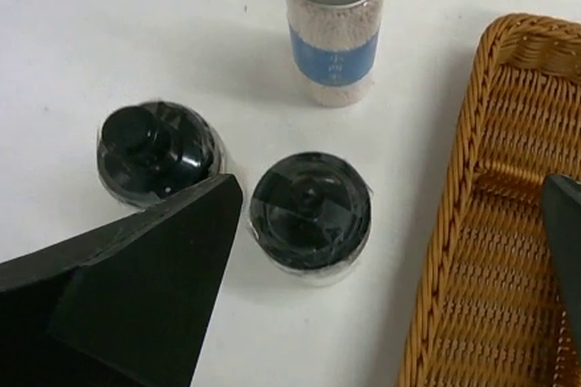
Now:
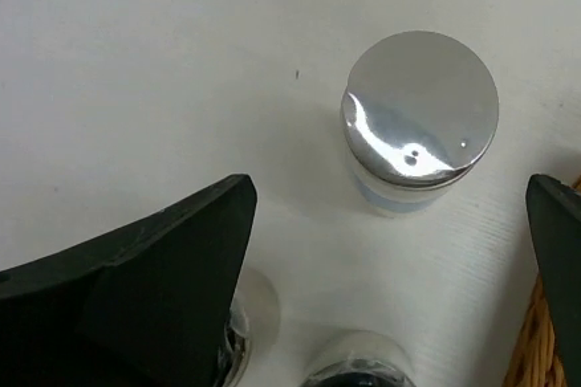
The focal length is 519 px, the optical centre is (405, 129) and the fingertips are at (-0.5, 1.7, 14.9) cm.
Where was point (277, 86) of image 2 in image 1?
[229, 18]
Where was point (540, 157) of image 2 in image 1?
[446, 52]
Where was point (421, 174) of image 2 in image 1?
out of view
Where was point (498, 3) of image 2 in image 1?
out of view
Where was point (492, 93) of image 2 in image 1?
out of view
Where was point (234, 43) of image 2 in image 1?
out of view
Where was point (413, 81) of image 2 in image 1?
out of view
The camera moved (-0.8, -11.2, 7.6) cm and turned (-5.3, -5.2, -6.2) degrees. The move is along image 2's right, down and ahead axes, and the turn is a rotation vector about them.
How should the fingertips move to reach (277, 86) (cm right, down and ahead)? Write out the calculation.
In image 1: (229, 18)
Lens distortion: small
Without the rotation = (229, 18) rotated by (5.3, 5.2, 6.2) degrees = (292, -46)
Shift in y = -46 − 86 = -132 px
Pixels from centre = -46 − 129 = -175 px
Depth = (focal length × move down − pixels from centre × move ahead) / shift = (519 × (-11.2) − (-175) × 7.6) / (-132) = (-5812.8 − (-1330)) / (-132) = -4482.8 / (-132) = 34.0 cm
Right of the camera = (x − centre x) × depth / focal length = (277 − 405) × 34.0 / 519 = -8.4 cm
Down from the camera = (y − centre y) × depth / focal length = (86 − 129) × 34.0 / 519 = -2.8 cm
From the fingertips = (right, down, depth) − fingertips = (-8.4, -2.8, 34.0) − (-0.5, 1.7, 14.9) = (-7.9, -4.5, 19.1) cm
Between the fingers? no
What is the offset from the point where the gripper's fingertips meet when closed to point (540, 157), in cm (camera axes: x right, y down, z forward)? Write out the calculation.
In image 1: (446, 52)
Lens distortion: small
Without the rotation = (446, 52) rotated by (5.3, 5.2, 6.2) degrees = (506, 9)
Shift in y = 9 − 157 = -148 px
Pixels from centre = 9 − 129 = -120 px
Depth = (focal length × move down − pixels from centre × move ahead) / shift = (519 × (-11.2) − (-120) × 7.6) / (-148) = (-5812.8 − (-912)) / (-148) = -4900.8 / (-148) = 33.1 cm
Right of the camera = (x − centre x) × depth / focal length = (540 − 405) × 33.1 / 519 = 8.6 cm
Down from the camera = (y − centre y) × depth / focal length = (157 − 129) × 33.1 / 519 = 1.8 cm
From the fingertips = (right, down, depth) − fingertips = (8.6, 1.8, 33.1) − (-0.5, 1.7, 14.9) = (9.1, 0.1, 18.2) cm
Between the fingers? no
